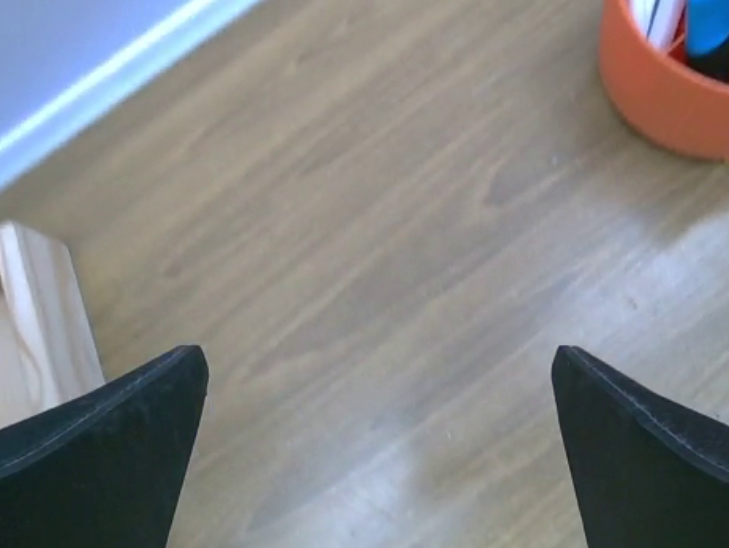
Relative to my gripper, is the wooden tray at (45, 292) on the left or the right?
Left
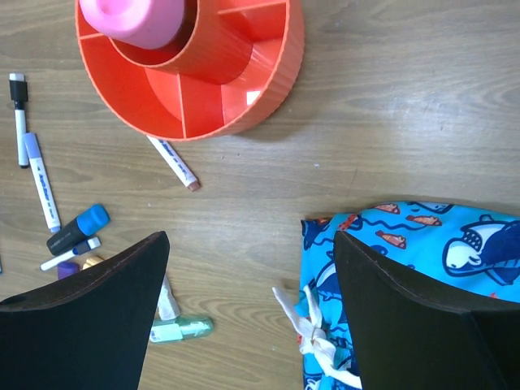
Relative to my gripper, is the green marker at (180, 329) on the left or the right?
Left
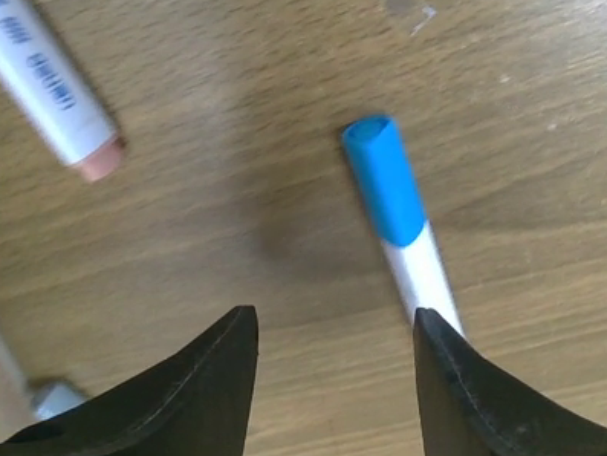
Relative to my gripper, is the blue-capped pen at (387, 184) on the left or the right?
Right
